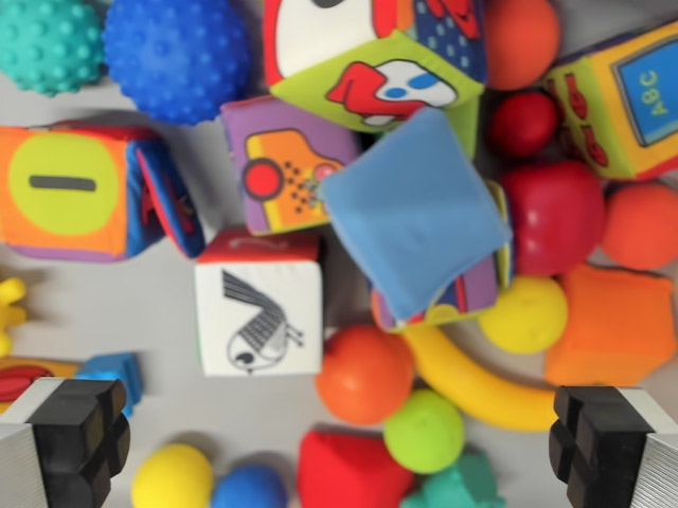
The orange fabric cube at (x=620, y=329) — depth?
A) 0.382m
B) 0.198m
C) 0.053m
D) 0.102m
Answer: A
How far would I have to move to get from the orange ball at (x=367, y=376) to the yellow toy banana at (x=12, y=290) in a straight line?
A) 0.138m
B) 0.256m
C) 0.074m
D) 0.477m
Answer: B
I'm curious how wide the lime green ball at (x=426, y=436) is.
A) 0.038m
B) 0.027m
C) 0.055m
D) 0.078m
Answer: C
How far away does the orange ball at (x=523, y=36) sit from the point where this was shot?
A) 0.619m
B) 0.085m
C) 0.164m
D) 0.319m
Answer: D
